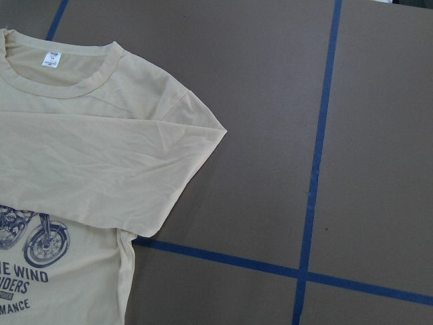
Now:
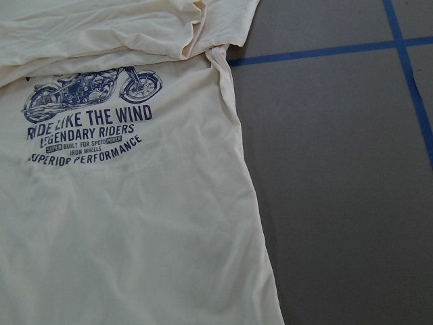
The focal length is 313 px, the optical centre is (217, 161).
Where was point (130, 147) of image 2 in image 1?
[18, 310]
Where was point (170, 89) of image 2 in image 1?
[71, 258]
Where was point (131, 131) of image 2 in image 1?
[24, 291]
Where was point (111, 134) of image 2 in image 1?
[4, 288]
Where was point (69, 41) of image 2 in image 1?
out of view
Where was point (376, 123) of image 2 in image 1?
out of view
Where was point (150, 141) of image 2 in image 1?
[37, 312]
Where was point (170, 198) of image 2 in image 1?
out of view
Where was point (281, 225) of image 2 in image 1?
out of view
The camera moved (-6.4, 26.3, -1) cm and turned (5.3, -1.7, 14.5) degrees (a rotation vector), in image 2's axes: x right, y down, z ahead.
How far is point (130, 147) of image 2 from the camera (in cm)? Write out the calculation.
Same point in image 1: (18, 310)
Lens distortion: small
Without the rotation = (18, 310) rotated by (-5.3, 1.7, -14.5) degrees = (69, 391)
Shift in y = 391 − 147 = 244 px
Pixels from centre = 391 − 161 = 230 px
Depth = (focal length × move down − pixels from centre × move ahead) ÷ shift = (313 × 26.3 − 230 × (-1)) ÷ 244 = (8231.9 − (-230)) ÷ 244 = 8461.9 ÷ 244 = 34.7 cm
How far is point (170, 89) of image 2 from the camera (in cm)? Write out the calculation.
Same point in image 1: (71, 258)
Lens distortion: small
Without the rotation = (71, 258) rotated by (-5.3, 1.7, -14.5) degrees = (110, 323)
Shift in y = 323 − 89 = 234 px
Pixels from centre = 323 − 161 = 162 px
Depth = (focal length × move down − pixels from centre × move ahead) ÷ shift = (313 × 26.3 − 162 × (-1)) ÷ 234 = (8231.9 − (-162)) ÷ 234 = 8393.9 ÷ 234 = 35.9 cm
